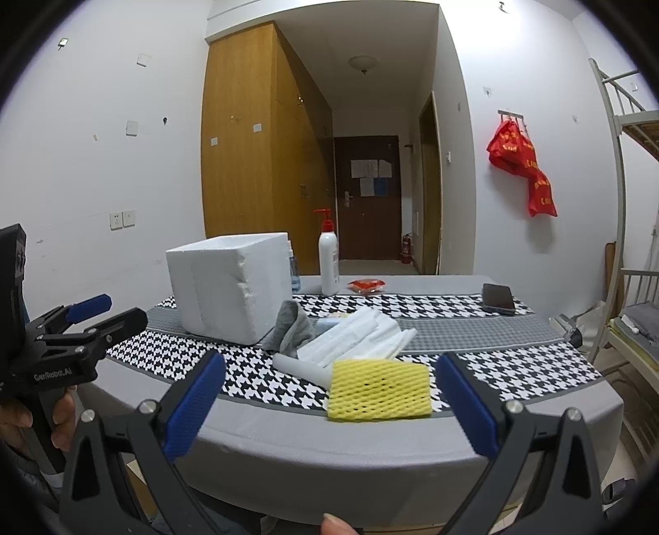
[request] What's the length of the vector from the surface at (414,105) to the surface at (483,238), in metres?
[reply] About 2.468 metres.
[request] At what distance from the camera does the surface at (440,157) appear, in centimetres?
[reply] About 191.7 centimetres.
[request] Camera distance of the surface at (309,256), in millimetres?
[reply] About 2494 millimetres.
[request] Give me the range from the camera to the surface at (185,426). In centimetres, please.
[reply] About 6.6 centimetres.
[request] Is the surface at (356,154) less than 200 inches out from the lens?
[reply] Yes.
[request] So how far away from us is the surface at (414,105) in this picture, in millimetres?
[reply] About 2633 millimetres.
